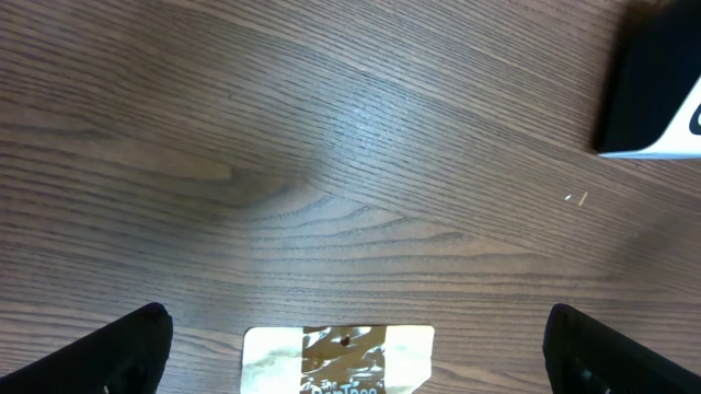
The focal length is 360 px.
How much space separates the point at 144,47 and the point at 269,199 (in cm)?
12.0

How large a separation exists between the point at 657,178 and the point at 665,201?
0.094ft

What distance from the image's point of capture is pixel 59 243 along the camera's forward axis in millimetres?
225

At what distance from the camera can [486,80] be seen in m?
0.27

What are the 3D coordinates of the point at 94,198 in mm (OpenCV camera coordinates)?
(-163, 0, 224)

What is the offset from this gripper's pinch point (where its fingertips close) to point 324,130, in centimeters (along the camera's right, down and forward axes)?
(-1.8, -8.1, 15.4)

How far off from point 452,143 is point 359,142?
74 mm

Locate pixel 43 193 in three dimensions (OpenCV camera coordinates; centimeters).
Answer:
(-19.0, -0.3, 21.7)

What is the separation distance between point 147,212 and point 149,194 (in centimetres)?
1.3

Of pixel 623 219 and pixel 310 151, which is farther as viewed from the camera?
pixel 623 219

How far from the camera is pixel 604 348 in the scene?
0.07m

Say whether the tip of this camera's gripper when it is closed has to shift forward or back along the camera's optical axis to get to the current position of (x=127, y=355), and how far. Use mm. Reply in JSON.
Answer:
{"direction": "back", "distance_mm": 24}

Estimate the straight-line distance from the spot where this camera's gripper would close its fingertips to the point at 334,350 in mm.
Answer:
217

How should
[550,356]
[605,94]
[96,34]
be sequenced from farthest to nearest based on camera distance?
[605,94]
[96,34]
[550,356]

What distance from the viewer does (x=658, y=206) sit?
0.34 m

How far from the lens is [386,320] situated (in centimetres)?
29.8

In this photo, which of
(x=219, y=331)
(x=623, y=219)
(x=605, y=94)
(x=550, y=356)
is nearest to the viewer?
(x=550, y=356)

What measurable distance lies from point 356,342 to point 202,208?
16.3cm

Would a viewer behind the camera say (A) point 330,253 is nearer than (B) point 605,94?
Yes

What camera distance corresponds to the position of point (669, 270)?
0.37 metres

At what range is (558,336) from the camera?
83 mm

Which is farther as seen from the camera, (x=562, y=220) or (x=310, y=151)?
(x=562, y=220)

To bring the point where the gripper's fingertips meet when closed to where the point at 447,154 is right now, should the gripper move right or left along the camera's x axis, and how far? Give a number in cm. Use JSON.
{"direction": "right", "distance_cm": 7.5}

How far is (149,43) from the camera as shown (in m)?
0.21

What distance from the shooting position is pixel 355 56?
0.795 ft

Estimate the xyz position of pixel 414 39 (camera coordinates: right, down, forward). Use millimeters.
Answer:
(44, -111, 249)

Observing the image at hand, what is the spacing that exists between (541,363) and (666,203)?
36.6cm
